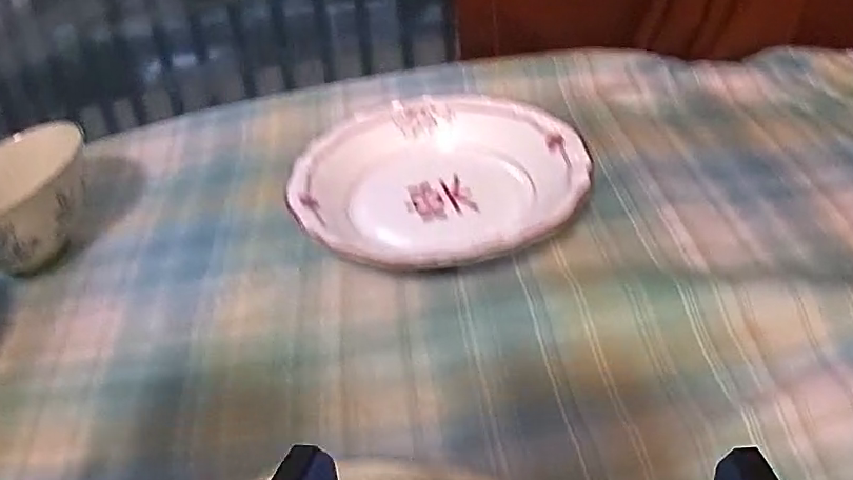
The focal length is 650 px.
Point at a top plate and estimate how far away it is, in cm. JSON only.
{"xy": [437, 179], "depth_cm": 39.5}
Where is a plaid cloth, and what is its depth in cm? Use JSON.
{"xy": [782, 274], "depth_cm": 32.7}
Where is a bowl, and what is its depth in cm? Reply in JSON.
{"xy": [11, 207], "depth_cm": 28.7}
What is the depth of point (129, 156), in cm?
44.1
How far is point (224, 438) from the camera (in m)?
0.261
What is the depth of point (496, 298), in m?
0.324
